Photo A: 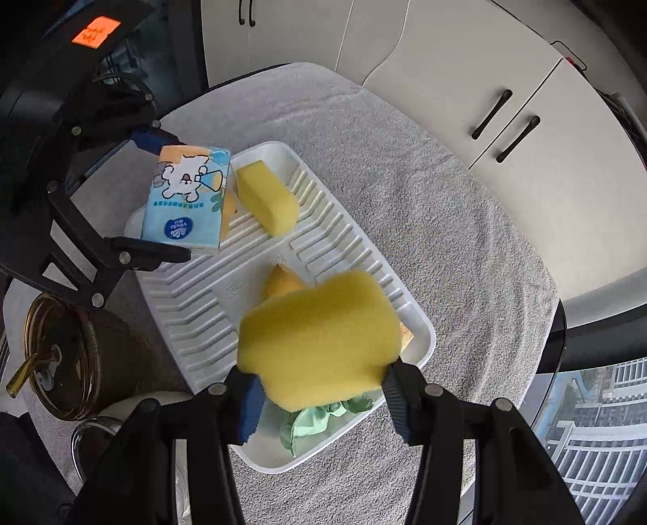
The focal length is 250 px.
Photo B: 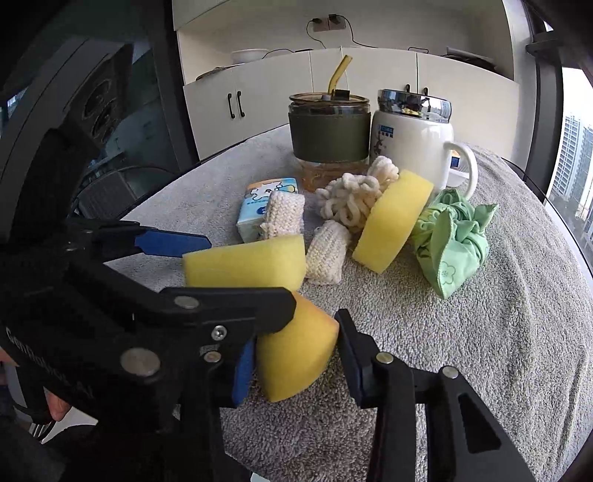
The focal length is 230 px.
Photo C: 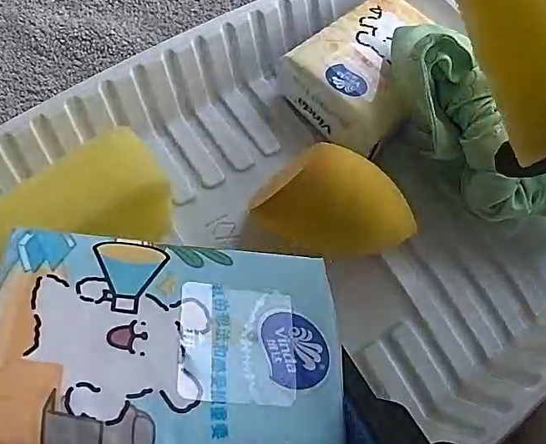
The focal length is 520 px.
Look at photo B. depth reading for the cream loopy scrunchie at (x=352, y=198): 16.2cm
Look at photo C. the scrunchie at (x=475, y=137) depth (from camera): 18.0cm
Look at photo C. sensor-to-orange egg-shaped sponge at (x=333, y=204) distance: 17.8cm
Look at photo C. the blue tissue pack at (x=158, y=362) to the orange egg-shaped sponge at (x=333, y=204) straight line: 10.0cm
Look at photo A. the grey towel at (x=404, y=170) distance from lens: 29.5cm
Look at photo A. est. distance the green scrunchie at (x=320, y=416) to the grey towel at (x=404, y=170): 30.1cm
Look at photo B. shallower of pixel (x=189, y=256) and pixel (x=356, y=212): pixel (x=189, y=256)
